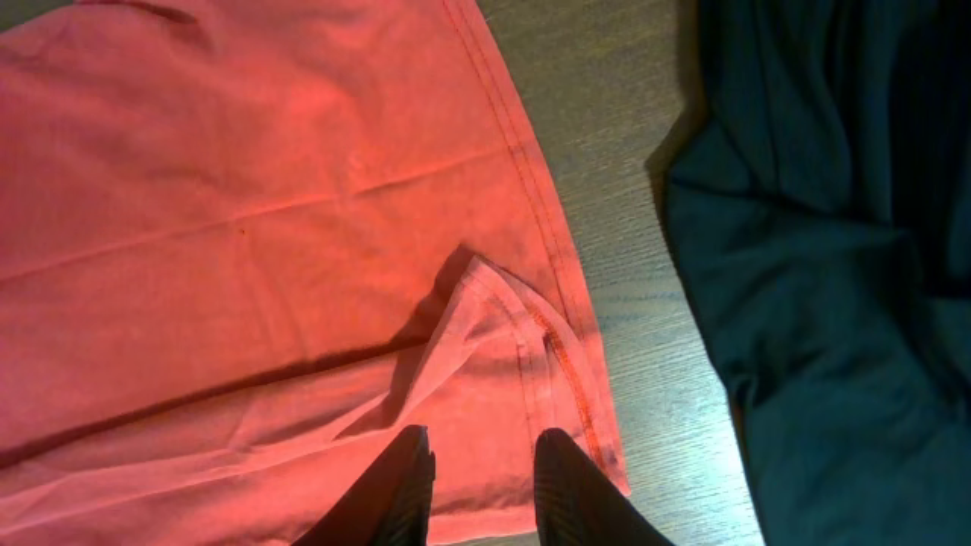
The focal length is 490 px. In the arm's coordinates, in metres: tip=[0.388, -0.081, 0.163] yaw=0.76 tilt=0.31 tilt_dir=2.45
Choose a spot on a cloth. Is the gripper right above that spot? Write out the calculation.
Cloth: pixel (270, 158)
Going straight down, the gripper lands at: (495, 299)
Error right in the picture ≈ -0.120 m
Error up in the picture ≈ 0.074 m
Picture right, in the arm's axes = (cos(yaw), sin(yaw)) = (cos(0.76), sin(0.76)) = (0.725, 0.689)
Picture up, in the arm's axes = (-sin(yaw), cos(yaw)) = (-0.689, 0.725)
Move = error right × picture right + error up × picture up = -0.120 × (0.725, 0.689) + 0.074 × (-0.689, 0.725) = (-0.138, -0.029) m
New position = tip + move = (0.388, -0.081) + (-0.138, -0.029) = (0.250, -0.110) m
Distance to move = √((-0.138)² + (-0.029)²) = 0.141 m
Lined up (within 0.02 m)? 0.141 ≥ 0.02, so no
